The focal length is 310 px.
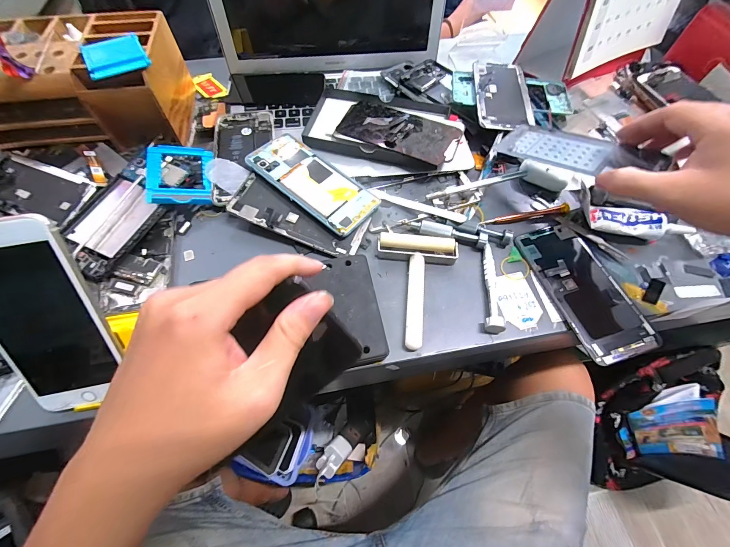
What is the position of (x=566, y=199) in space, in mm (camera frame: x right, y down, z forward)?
(252, -92, 393)

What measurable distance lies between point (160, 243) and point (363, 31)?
1.047 metres

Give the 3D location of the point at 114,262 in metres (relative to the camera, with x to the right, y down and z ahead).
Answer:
(-0.256, -0.011, 0.322)

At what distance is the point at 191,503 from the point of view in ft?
1.377

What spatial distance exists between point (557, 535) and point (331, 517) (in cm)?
59.2

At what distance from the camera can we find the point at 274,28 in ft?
2.562

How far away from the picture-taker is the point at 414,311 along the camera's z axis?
1.011 feet

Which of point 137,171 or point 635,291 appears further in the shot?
point 137,171

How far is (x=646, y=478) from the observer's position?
2.481 feet

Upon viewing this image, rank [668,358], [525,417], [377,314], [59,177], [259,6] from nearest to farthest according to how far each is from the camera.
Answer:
[377,314] → [59,177] → [525,417] → [668,358] → [259,6]

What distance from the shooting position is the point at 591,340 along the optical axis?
297 mm

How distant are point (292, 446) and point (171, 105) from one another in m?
0.620

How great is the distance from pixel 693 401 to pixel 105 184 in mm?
1113

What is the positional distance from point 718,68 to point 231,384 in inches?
28.36

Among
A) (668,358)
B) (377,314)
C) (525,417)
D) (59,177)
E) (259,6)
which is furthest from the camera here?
(259,6)

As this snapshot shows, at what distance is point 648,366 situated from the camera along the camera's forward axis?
25.68 inches

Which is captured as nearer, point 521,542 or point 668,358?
point 521,542

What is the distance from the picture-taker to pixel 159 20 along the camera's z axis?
0.385 m

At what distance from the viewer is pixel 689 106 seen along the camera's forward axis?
0.806 feet

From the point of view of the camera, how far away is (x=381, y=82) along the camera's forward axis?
473mm

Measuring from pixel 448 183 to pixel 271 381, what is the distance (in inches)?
12.74

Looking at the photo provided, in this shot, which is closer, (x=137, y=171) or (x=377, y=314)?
(x=377, y=314)

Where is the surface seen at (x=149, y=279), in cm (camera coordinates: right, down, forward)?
(-22.1, 0.6, 32.3)
